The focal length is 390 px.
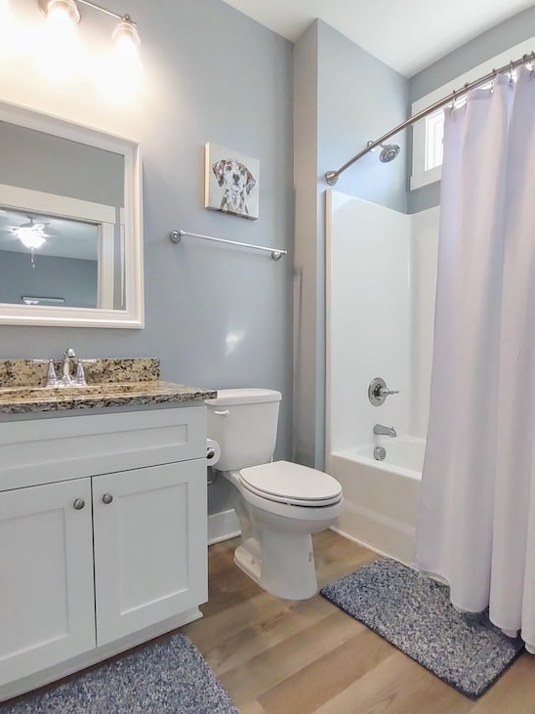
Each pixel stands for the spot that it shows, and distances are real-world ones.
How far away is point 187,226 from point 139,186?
263mm

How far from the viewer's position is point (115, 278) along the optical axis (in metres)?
1.61

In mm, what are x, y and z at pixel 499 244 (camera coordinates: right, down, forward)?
(776, -372, 1374)

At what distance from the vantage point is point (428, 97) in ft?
8.21

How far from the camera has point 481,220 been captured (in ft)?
4.61

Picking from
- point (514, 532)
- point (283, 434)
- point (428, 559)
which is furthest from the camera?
point (283, 434)

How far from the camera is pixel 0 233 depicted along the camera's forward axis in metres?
1.39

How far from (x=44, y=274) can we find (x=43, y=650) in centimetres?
122

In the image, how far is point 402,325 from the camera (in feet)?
8.22

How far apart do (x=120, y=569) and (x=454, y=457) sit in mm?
1205

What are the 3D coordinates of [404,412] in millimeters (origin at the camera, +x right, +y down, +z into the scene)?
(869, 361, 2513)

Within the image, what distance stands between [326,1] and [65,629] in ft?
9.01

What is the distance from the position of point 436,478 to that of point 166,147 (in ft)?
5.86

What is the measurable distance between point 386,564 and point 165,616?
1.03 meters

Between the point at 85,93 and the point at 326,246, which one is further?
the point at 326,246

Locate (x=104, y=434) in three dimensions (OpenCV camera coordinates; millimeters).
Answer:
(-464, 221, 1084)

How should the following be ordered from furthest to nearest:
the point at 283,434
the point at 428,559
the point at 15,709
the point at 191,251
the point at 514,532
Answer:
1. the point at 283,434
2. the point at 191,251
3. the point at 428,559
4. the point at 514,532
5. the point at 15,709

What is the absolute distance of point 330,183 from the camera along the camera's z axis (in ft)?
6.96

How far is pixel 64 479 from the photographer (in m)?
1.02

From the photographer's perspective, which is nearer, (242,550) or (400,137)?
(242,550)

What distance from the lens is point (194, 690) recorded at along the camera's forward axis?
41.7 inches

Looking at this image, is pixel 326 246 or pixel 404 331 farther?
pixel 404 331

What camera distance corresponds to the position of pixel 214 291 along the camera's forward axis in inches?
74.6
